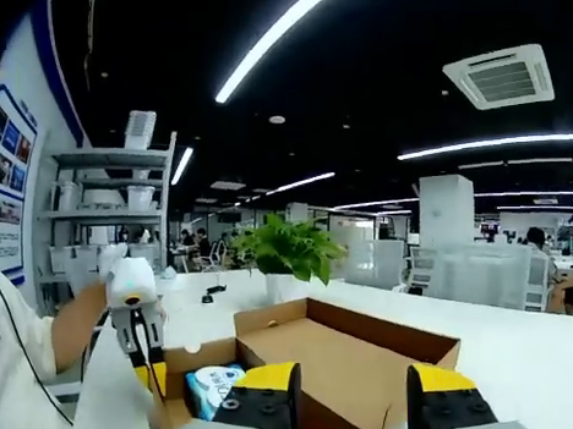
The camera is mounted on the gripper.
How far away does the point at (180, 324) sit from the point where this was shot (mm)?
682 millimeters
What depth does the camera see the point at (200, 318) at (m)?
0.758 meters
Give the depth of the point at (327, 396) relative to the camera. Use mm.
205 millimeters
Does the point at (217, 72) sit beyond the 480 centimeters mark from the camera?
no
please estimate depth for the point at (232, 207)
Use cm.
589.1 centimeters
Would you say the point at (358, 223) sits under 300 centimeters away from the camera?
no
